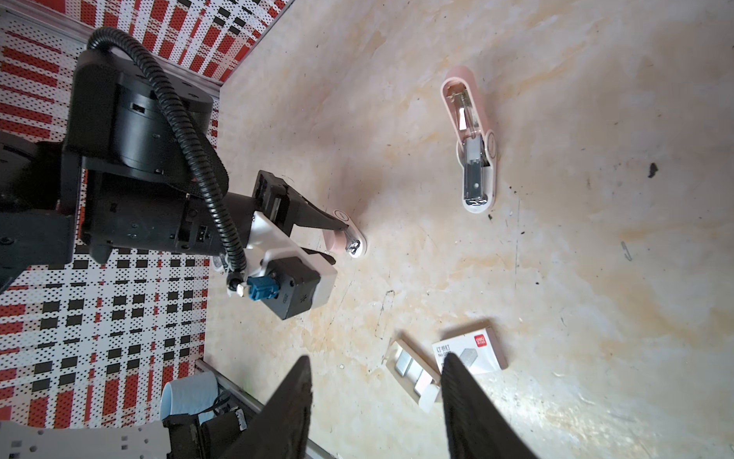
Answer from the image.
Please tell me the depth of the spot at 539,67 as seen from the camera.
approx. 21.1 cm
At what distance from the camera does the spot at 509,73 appear?
approx. 22.7 cm
Find the distance between the spot at 100,404 and the camera.
approx. 60.5 cm
How far back from the lens is the spot at 389,55?
approx. 32.4 cm
Which is the closer of the two, the spot at 628,202 or the spot at 343,424?
the spot at 628,202
How far does the camera sit from the spot at 581,271?
approx. 18.5 cm
